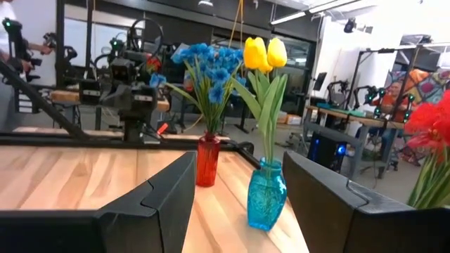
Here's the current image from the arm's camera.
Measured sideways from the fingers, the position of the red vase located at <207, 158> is 0.05 m left.
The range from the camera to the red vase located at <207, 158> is 0.54 m.
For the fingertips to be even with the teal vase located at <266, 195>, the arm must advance 0.23 m.
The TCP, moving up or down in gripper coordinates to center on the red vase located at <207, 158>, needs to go 0.21 m down.
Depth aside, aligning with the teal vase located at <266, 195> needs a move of 0.06 m right and 0.20 m down.
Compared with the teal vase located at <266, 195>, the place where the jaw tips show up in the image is higher.
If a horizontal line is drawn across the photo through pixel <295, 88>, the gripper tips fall below it.
